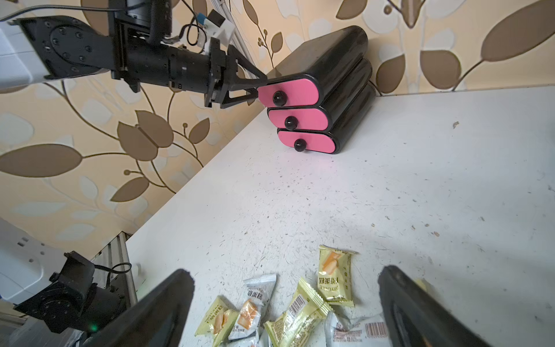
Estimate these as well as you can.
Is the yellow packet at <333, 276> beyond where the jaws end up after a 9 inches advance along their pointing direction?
No.
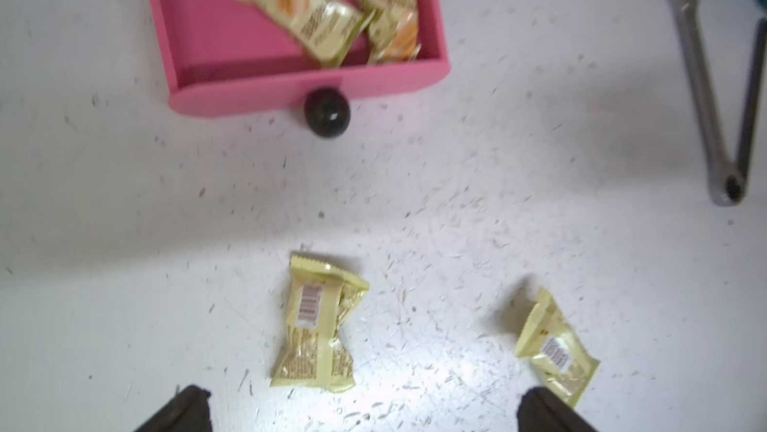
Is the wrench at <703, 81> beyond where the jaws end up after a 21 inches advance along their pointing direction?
No.
